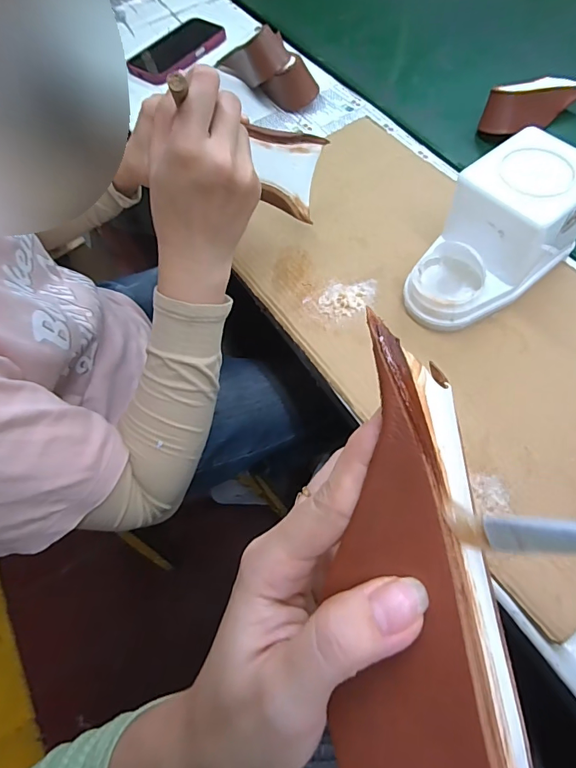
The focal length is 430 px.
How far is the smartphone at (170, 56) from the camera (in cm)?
69.9
